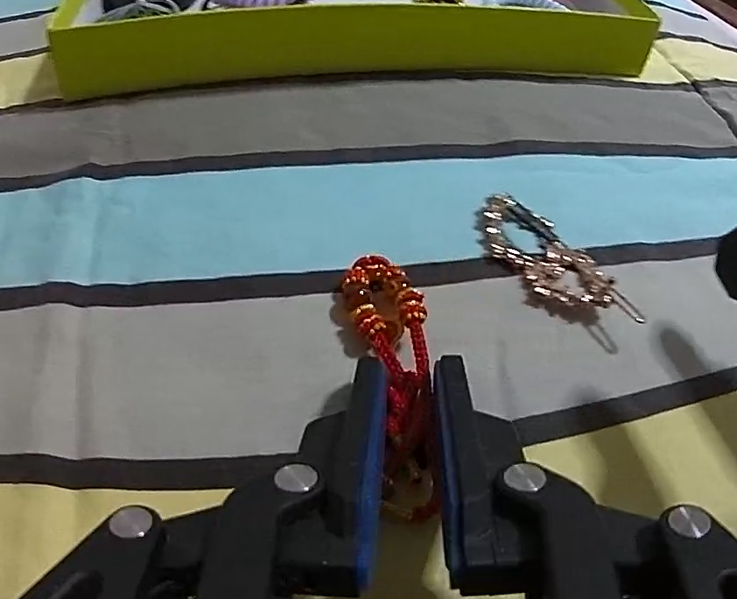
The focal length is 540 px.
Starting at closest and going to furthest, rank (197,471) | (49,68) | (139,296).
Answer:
(197,471) → (139,296) → (49,68)

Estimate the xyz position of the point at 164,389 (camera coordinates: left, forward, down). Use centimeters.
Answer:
(5.1, 12.8, 2.3)

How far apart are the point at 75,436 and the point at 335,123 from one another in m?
0.137

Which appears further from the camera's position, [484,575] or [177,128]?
[177,128]

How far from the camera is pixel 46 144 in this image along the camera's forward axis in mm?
174

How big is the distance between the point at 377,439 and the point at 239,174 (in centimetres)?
11.0

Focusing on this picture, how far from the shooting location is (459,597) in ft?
0.341

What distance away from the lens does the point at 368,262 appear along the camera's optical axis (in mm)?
150

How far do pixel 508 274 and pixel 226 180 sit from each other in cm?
9.4

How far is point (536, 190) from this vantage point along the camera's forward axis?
0.580ft

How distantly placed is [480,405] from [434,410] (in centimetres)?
2.6

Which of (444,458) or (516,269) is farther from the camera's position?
(516,269)

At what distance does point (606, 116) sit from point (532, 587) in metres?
0.201

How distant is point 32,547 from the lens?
0.099m

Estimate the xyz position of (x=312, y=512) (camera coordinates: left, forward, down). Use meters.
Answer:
(0.009, 0.079, 0.033)

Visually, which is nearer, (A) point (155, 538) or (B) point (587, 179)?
(A) point (155, 538)

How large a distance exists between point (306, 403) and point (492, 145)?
0.117m

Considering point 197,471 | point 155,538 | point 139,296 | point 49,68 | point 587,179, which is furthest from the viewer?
point 49,68

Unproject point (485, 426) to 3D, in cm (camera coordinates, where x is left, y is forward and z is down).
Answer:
(-2.1, 9.6, 2.4)

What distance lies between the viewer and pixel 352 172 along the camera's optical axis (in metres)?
0.175

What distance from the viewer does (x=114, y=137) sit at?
17.8cm

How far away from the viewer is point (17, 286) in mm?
139

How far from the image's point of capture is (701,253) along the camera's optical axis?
166 millimetres
